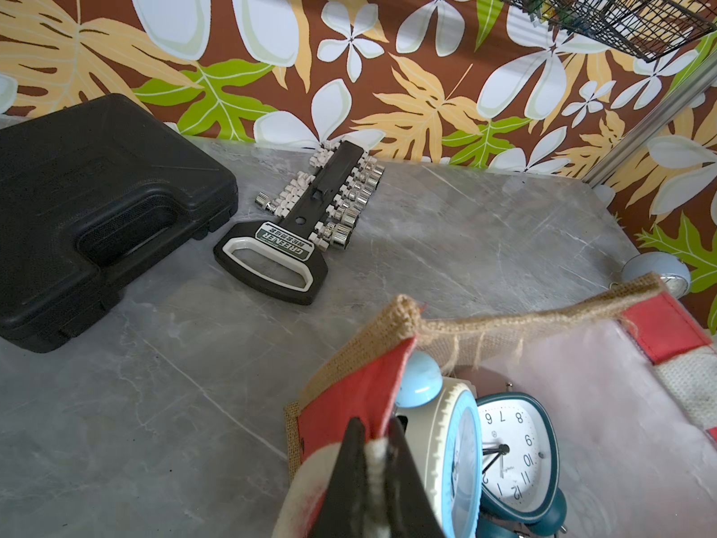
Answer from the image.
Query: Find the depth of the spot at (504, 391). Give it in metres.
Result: 0.256 m.
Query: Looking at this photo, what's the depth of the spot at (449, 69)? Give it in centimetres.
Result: 47.9 cm.
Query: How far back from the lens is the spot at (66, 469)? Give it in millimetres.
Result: 245 mm.
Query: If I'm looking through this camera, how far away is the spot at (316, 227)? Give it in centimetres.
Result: 41.1 cm.
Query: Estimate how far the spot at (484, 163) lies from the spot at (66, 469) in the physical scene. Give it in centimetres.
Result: 76.1 cm.
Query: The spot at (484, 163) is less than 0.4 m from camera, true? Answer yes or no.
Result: No.
